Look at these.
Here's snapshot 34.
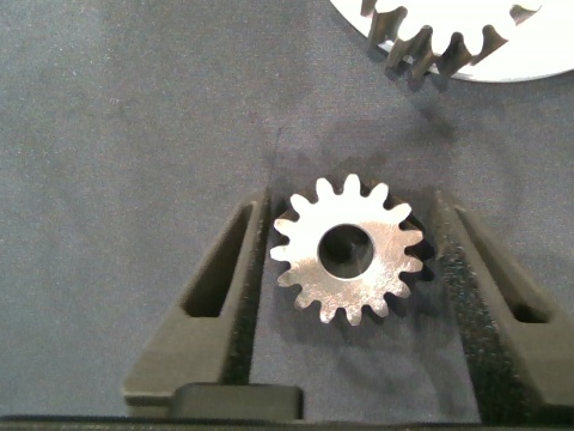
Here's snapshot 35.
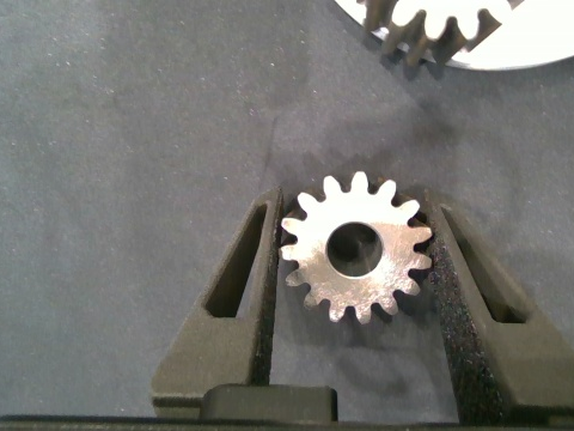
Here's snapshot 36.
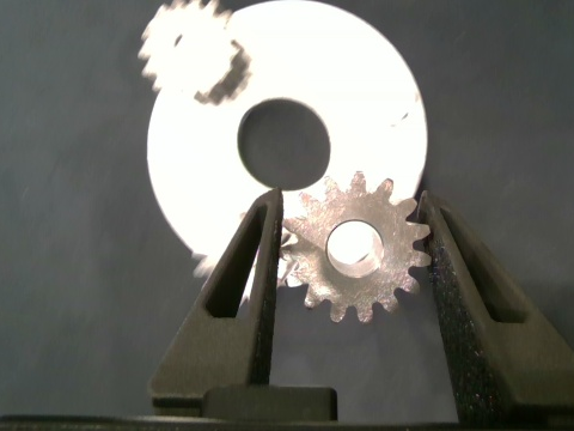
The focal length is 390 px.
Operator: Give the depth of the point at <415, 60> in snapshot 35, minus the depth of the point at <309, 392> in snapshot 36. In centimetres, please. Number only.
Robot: 4.3
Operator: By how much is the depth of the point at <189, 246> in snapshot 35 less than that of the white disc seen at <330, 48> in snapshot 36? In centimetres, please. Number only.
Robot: 5.5
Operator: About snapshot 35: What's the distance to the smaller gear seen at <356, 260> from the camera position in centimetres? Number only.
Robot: 12.7
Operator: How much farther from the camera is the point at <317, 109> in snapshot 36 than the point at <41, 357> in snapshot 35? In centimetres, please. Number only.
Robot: 4.7
